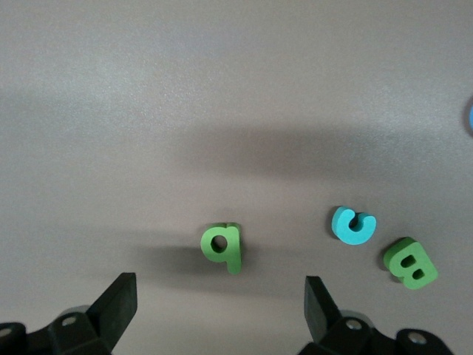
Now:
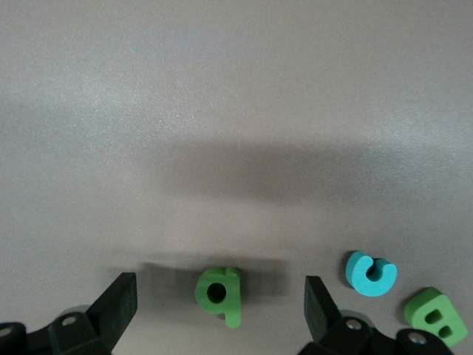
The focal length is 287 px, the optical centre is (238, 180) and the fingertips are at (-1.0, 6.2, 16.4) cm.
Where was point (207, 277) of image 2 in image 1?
[210, 230]
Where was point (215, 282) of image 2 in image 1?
[217, 234]
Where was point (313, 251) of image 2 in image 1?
[303, 207]
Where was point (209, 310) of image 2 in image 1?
[213, 259]
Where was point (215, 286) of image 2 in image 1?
[217, 238]
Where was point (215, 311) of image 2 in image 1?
[218, 260]
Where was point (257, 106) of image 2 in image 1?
[255, 95]
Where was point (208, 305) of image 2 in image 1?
[212, 255]
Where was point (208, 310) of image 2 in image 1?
[212, 258]
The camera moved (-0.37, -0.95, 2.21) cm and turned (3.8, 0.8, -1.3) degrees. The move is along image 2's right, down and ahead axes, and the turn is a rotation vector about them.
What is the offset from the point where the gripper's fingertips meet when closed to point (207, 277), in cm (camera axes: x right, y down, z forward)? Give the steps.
Match in image 1: (210, 230)
Lens distortion: small
Without the rotation = (210, 230) rotated by (-3.8, -0.8, 1.3) degrees = (204, 249)
Parallax in y = 249 - 277 = -28 px
Pixels from centre = 249 - 180 = 69 px
Depth = (focal length * move down - pixels from centre * move ahead) / parallax = (287 * (-0.95) - 69 * 2.21) / (-28) = (-272.65 - 152.49) / (-28) = -425.14 / (-28) = 15.2 cm
Right of the camera = (x - centre x) * depth / focal length = (207 - 238) * 15.2 / 287 = -1.6 cm
Down from the camera = (y - centre y) * depth / focal length = (277 - 180) * 15.2 / 287 = 5.1 cm
Offset = (right, down, depth) - fingertips = (-1.6, 5.1, 15.2) - (-1.0, 6.2, 16.4) = (-0.6, -1.1, -1.2) cm
Between the fingers? maybe
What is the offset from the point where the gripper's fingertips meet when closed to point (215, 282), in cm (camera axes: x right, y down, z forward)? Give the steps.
Match in image 1: (217, 234)
Lens distortion: small
Without the rotation = (217, 234) rotated by (-3.8, -0.8, 1.3) degrees = (211, 254)
Parallax in y = 254 - 282 = -28 px
Pixels from centre = 254 - 180 = 74 px
Depth = (focal length * move down - pixels from centre * move ahead) / parallax = (287 * (-0.95) - 74 * 2.21) / (-28) = (-272.65 - 163.54) / (-28) = -436.19 / (-28) = 15.6 cm
Right of the camera = (x - centre x) * depth / focal length = (215 - 238) * 15.6 / 287 = -1.3 cm
Down from the camera = (y - centre y) * depth / focal length = (282 - 180) * 15.6 / 287 = 5.5 cm
Offset = (right, down, depth) - fingertips = (-1.3, 5.5, 15.6) - (-1.0, 6.2, 16.4) = (-0.3, -0.7, -0.8) cm
Between the fingers? yes
